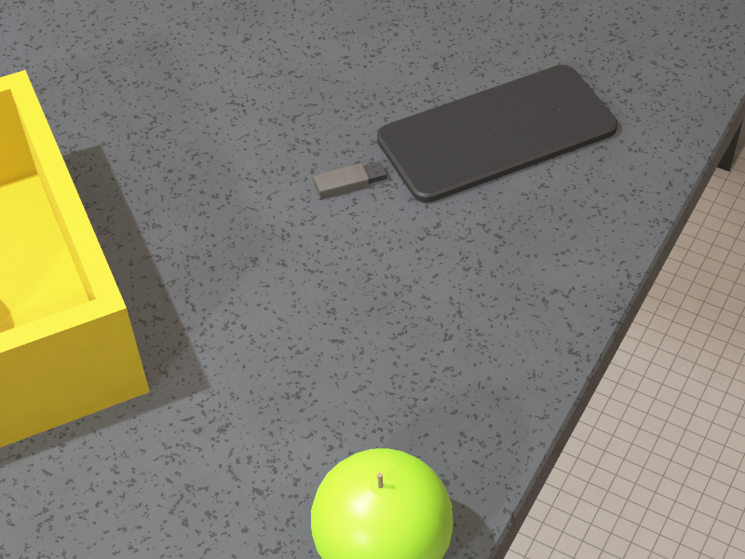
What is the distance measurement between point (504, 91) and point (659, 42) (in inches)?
4.84

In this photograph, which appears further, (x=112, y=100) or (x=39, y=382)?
(x=112, y=100)

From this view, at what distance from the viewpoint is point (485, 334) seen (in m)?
0.749

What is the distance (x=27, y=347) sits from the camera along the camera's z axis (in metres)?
0.663

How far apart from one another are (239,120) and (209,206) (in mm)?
77

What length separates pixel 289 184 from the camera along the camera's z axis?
2.716 feet

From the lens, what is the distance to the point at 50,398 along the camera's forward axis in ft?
2.292

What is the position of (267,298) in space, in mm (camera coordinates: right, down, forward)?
(-61, 11, 770)

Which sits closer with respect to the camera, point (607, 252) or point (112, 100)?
point (607, 252)

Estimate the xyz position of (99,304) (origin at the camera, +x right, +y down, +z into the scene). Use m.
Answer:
(-0.139, 0.013, 0.675)

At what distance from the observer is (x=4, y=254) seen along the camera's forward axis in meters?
0.793

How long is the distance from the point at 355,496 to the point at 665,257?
29.3 cm

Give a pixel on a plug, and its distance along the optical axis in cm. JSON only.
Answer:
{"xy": [347, 179], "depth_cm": 81.7}

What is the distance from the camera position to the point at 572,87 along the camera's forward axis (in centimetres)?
86.5

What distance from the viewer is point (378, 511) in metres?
0.609

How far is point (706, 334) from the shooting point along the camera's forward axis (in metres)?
1.836

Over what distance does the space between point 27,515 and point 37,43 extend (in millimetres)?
375

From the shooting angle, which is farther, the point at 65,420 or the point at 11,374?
the point at 65,420
